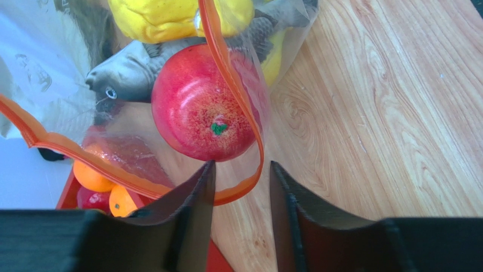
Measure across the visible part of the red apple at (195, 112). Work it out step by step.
Physical size ~ 6.8 cm
Opposite edges: (167, 60), (222, 161)
Apparent size = sqrt((222 - 167)**2 + (161 - 60)**2) = 115 px
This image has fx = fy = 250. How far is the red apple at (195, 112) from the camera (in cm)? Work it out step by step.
Depth = focal length * physical size / apparent size = 250 * 6.8 / 115 = 14.8 cm
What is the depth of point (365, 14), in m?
0.23
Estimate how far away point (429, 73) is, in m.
0.21
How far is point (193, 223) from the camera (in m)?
0.08
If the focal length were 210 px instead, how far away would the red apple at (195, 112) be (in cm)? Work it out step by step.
Depth = focal length * physical size / apparent size = 210 * 6.8 / 115 = 12.4 cm
